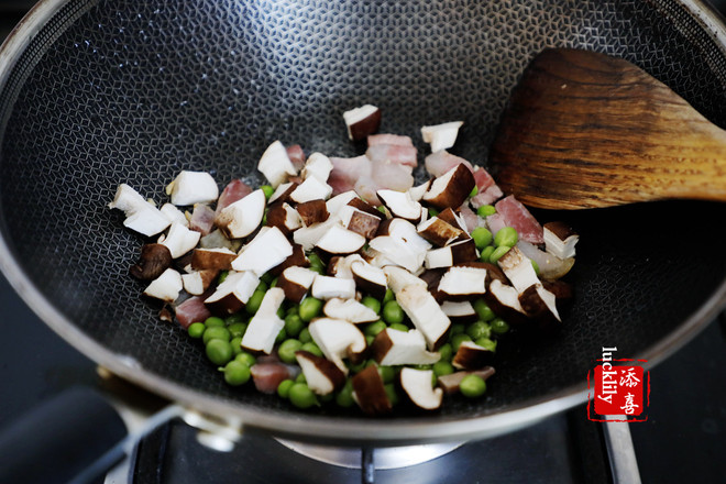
Q: Compared to 0.9 inches, is the white mushroom stem at (265, 323) wider?
a) No
b) Yes
A: a
Q: Determine the physical width of the diced shiitake mushroom at (402, 349).
A: 0.5 inches
Q: closest to cam between the pink meat piece at (443, 163) and the white mushroom stem at (265, 323)?
a) the white mushroom stem
b) the pink meat piece
A: a
Q: How long is the diced shiitake mushroom at (402, 349) in reality?
a) 1.0 inches
b) 9.3 inches
c) 2.0 inches
d) 4.4 inches
A: a
Q: How long is the white mushroom stem at (265, 323) in reality?
a) 3.3 inches
b) 1.8 inches
c) 1.0 inches
d) 0.5 inches
A: c
Q: How far is the pink meat piece at (443, 163) to the diced shiitake mushroom at (402, 349)?
a) 4.3 inches
b) 2.4 inches
A: a
